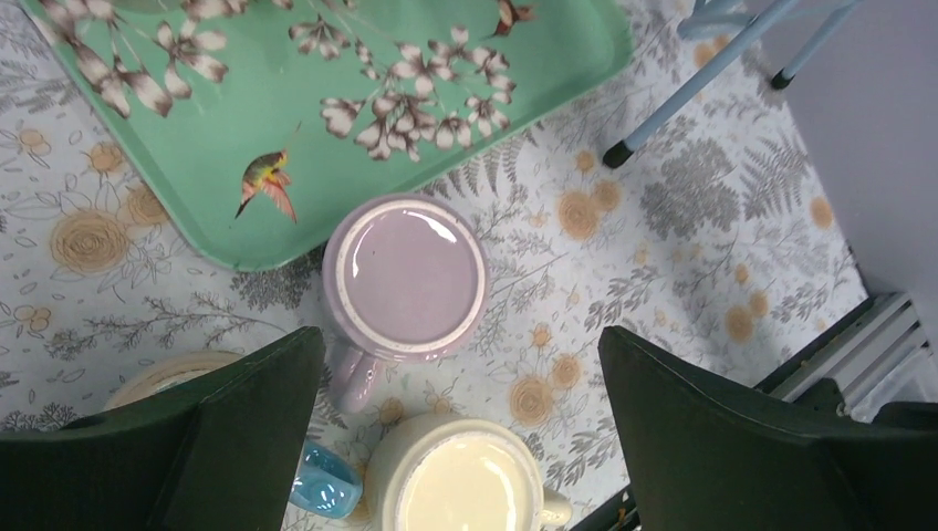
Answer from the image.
If someone wants the gripper to touch the blue mug at pixel [326, 489], which way, right or left, should they move it in the camera's view? Answer: left
Would a rightward sideways sweep of the gripper, in the camera's view, be the direction that could clip the blue mug at pixel [326, 489]? Answer: no
